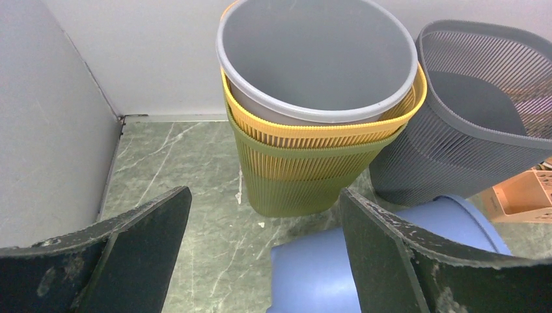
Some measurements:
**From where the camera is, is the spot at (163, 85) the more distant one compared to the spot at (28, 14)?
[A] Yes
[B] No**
A

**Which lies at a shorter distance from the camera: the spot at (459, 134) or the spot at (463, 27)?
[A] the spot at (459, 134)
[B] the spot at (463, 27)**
A

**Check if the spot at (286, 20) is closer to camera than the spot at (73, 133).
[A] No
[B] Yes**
B

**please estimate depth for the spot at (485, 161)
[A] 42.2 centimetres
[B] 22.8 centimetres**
A

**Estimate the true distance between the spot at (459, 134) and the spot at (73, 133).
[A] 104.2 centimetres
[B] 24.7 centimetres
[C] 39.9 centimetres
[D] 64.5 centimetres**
D

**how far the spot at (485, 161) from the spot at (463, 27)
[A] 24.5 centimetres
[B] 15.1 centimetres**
A

